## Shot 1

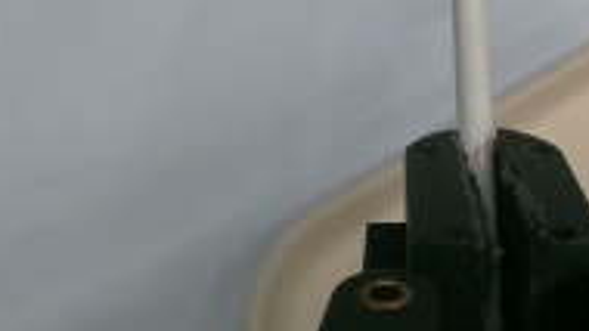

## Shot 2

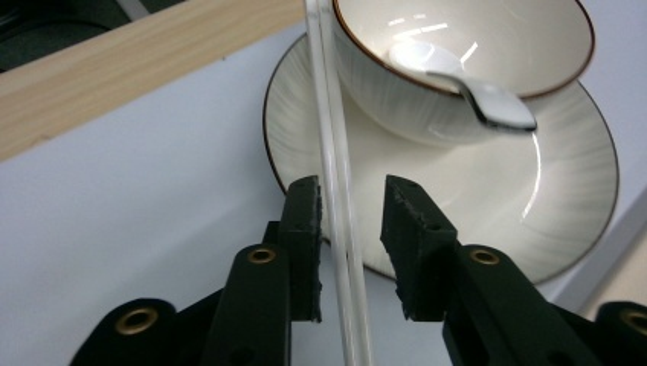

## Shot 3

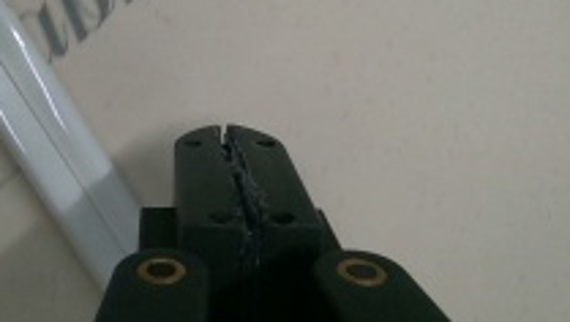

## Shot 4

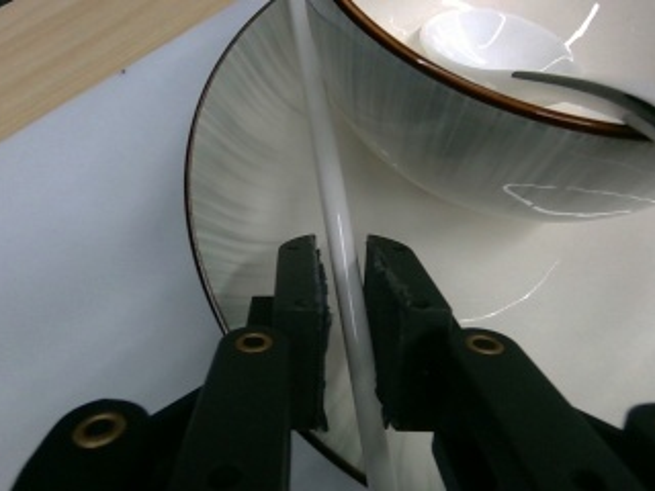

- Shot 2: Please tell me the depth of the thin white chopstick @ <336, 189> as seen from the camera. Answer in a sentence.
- The distance from the camera to the thin white chopstick @ <336, 189> is 0.140 m.
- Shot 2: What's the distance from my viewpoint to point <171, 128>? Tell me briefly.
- The camera sees point <171, 128> at a depth of 0.195 m.
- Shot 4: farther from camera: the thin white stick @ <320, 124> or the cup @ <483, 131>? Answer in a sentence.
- Ranking the thin white stick @ <320, 124> and the cup @ <483, 131> by depth, the farther comes out as the thin white stick.
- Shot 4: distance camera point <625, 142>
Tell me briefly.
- Along the camera's viewing axis, point <625, 142> is 0.069 m out.
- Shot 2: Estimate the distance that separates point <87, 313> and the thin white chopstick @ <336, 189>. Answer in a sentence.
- Measured point to point, point <87, 313> and the thin white chopstick @ <336, 189> are 0.126 m apart.
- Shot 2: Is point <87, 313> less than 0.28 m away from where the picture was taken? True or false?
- True.
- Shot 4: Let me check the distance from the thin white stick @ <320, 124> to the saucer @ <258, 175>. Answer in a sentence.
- distance from the thin white stick @ <320, 124> to the saucer @ <258, 175> is roughly 0.030 m
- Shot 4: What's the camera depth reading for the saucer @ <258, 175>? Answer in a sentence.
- The camera's distance to the saucer @ <258, 175> comes out to 0.130 m.
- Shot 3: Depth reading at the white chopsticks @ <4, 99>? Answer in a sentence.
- The white chopsticks @ <4, 99> have a depth from the camera of 0.104 m.
